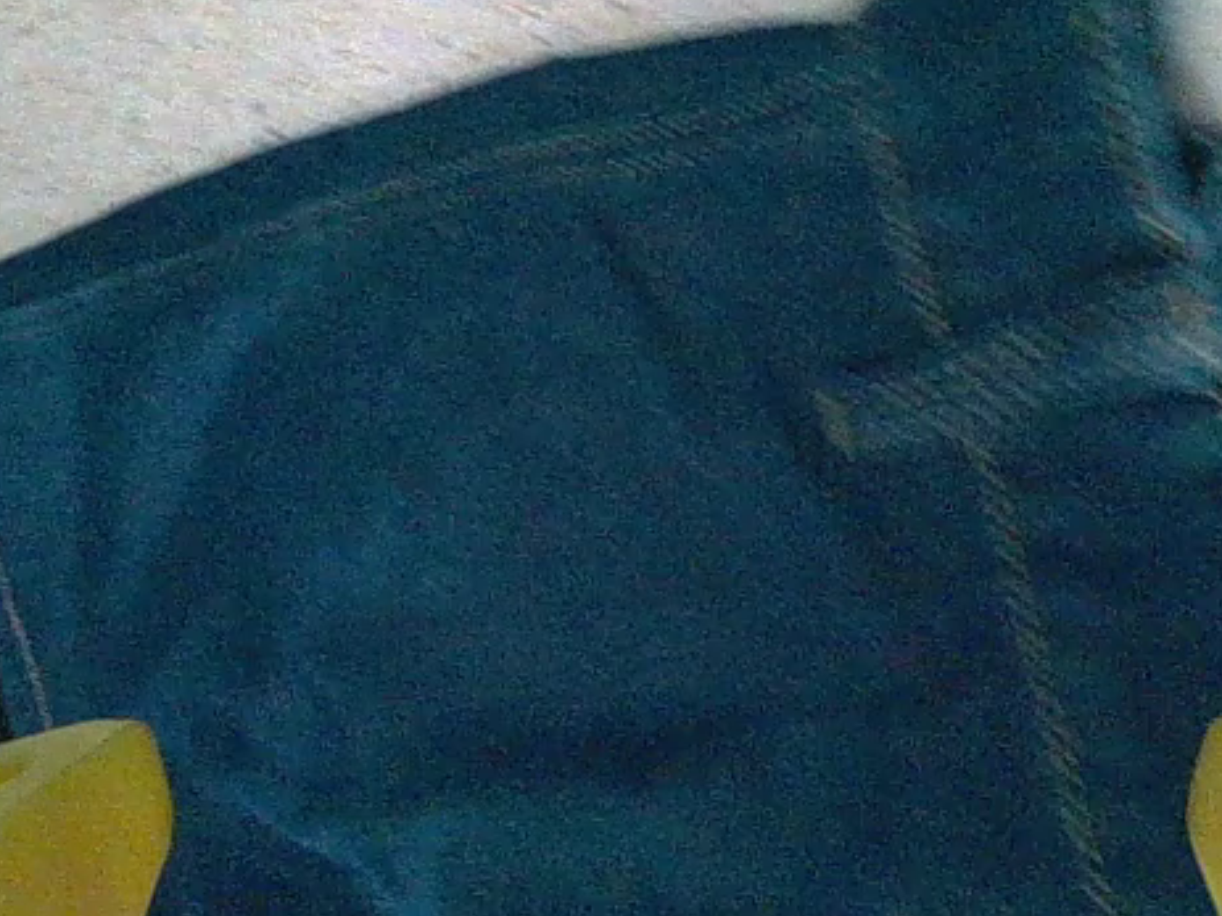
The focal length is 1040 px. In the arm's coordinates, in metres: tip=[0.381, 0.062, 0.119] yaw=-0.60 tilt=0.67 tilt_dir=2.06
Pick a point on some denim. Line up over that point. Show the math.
Denim: at (658, 537)
Going straight down, the gripper lands at: (1002, 518)
Error right in the picture ≈ -0.071 m
Error up in the picture ≈ -0.017 m
Picture right, in the arm's axes = (cos(yaw), sin(yaw)) = (cos(-0.60), sin(-0.60)) = (0.825, -0.565)
Picture up, in the arm's axes = (-sin(yaw), cos(yaw)) = (0.565, 0.825)
Move = error right * picture right + error up * picture up = -0.071 * (0.825, -0.565) + (-0.017) * (0.565, 0.825) = (-0.068, 0.026) m
New position = tip + move = (0.381, 0.062) + (-0.068, 0.026) = (0.313, 0.088) m
Length of the move = sqrt((-0.068)^2 + 0.026^2) = 0.073 m
Lined up before moving (within 0.02 m)? 0.073 >= 0.02, so no
